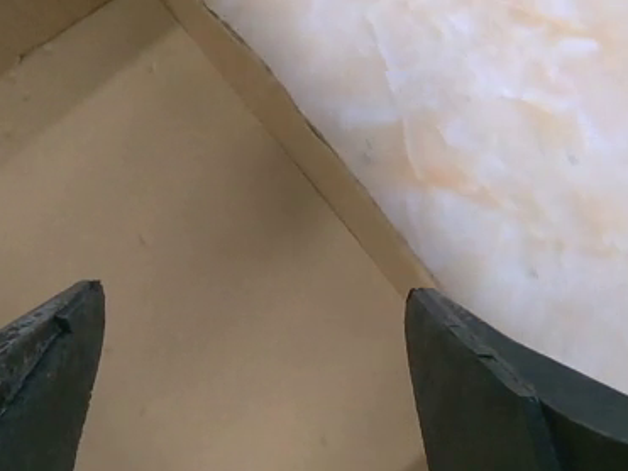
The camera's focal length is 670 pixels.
In terms of distance to the camera, between the point at 528,356 and the point at 302,322 the larger belongs to the point at 302,322.
In terms of distance to the camera, between the tray floor located at 212,310 and the point at 61,453 the larger belongs to the tray floor located at 212,310.
The camera is separated from the point at 39,226 by 262mm.
From where the picture was taken, the point at 176,226 is about 270mm away.
